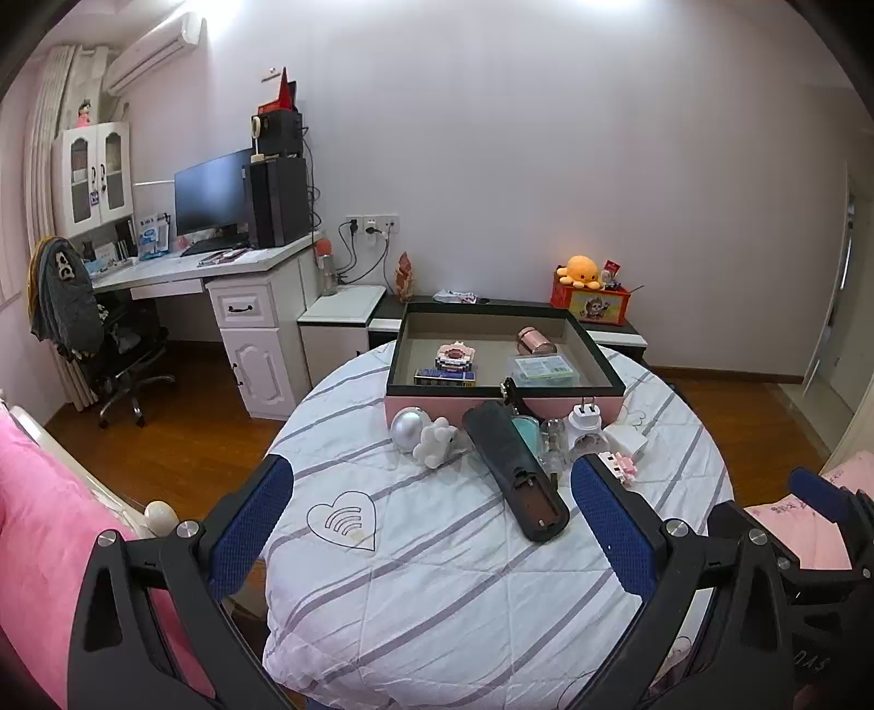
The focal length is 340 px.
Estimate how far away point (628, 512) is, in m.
0.072
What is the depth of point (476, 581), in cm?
22.3
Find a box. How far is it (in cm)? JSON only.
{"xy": [429, 324], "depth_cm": 56.8}
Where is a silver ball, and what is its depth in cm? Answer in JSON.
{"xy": [408, 425], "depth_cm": 33.7}
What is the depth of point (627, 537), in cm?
6.8
